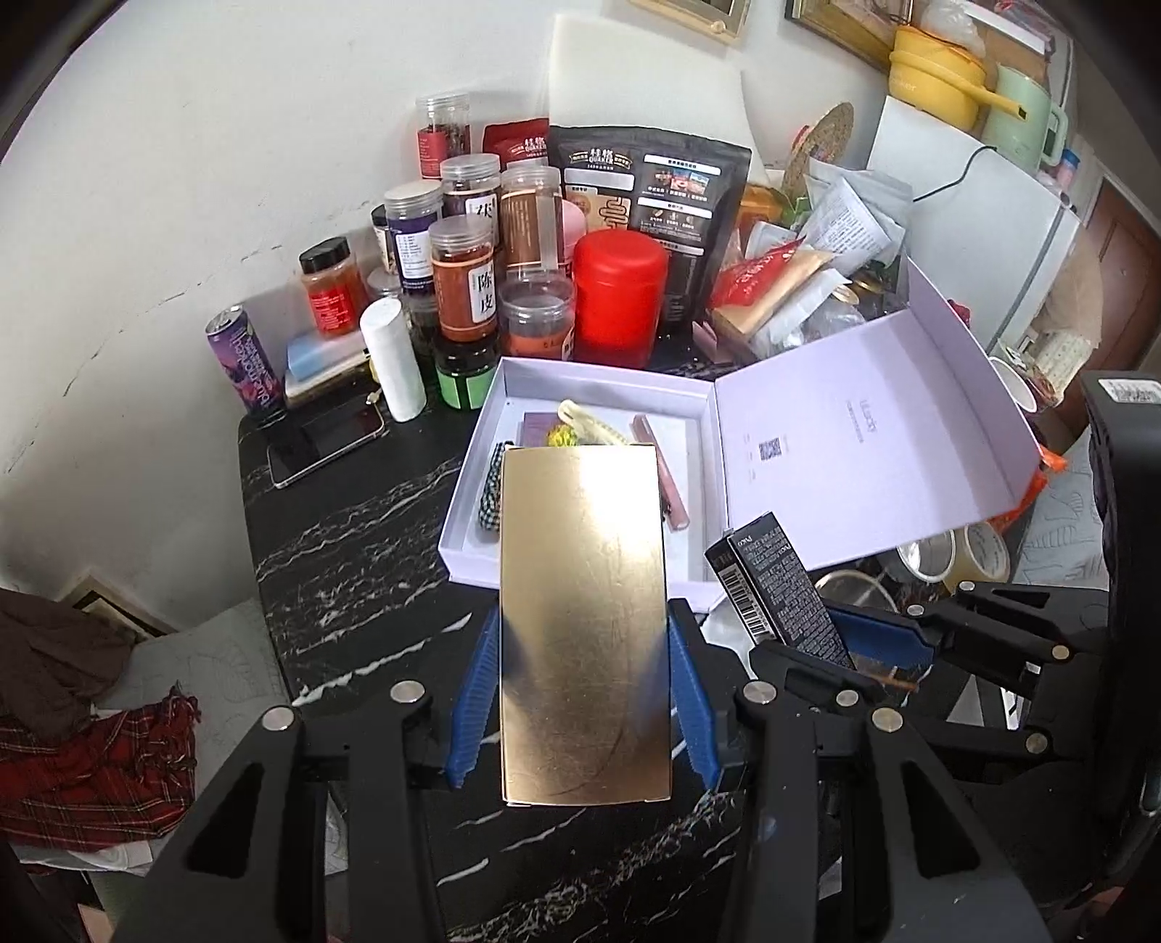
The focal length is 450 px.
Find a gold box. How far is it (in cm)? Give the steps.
Pixel: (582, 558)
Endpoints: (501, 627), (665, 623)
Size in pixels = √((665 − 501)² + (627 − 623)²) = 164 px
Real size ≈ 4.2 cm
Distance from the camera = focal length × real size ÷ size in pixels = 450 × 4.2 ÷ 164 = 11.5 cm
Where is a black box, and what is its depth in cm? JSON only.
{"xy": [763, 577], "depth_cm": 14.2}
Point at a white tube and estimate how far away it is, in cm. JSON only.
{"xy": [384, 328], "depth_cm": 35.9}
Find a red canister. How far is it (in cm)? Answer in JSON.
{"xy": [618, 266], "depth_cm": 39.4}
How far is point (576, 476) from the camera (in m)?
0.12
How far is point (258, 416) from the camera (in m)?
0.45
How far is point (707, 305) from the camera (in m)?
0.51
